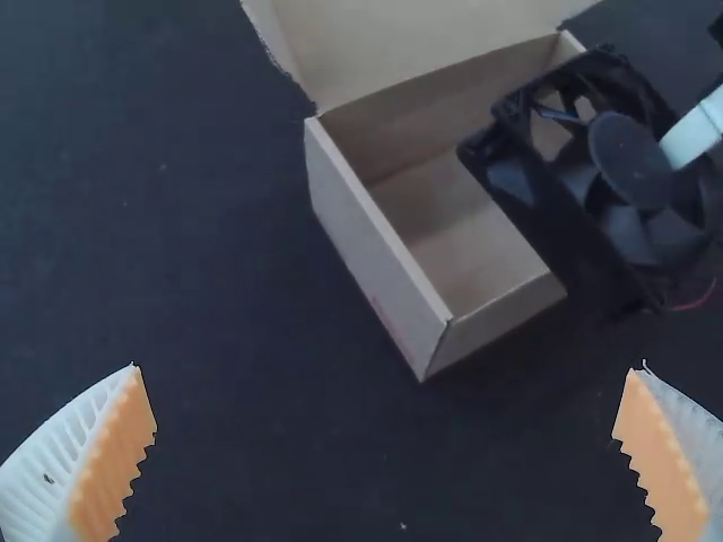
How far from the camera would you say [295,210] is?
37.8cm

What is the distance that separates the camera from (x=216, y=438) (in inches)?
12.40

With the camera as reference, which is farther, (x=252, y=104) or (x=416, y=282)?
(x=252, y=104)

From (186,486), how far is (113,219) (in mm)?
176

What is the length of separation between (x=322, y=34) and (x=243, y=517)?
0.836 feet

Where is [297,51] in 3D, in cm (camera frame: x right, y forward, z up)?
(-4.6, 29.4, 11.7)

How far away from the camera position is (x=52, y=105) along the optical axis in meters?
0.403

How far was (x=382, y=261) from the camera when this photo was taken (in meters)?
0.295

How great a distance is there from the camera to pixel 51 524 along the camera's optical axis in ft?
0.254

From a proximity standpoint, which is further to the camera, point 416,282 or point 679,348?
point 679,348

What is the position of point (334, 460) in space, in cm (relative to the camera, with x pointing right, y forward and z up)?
(-2.9, 31.7, -9.4)

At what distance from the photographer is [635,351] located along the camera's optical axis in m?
0.357

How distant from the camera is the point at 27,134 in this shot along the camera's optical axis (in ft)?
1.279

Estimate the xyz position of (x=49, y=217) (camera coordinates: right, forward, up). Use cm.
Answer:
(-23.1, 36.2, 4.4)

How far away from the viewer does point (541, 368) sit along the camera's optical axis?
347 millimetres

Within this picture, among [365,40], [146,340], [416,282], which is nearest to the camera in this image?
[416,282]

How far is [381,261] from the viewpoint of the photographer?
29.5 cm

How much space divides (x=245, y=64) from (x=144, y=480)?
0.983 ft

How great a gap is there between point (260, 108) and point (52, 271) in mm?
182

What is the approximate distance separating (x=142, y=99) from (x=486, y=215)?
0.853 ft

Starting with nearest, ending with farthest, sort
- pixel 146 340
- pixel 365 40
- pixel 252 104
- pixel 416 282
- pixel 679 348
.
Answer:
pixel 416 282 → pixel 365 40 → pixel 146 340 → pixel 679 348 → pixel 252 104

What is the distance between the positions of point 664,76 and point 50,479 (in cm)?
52.8
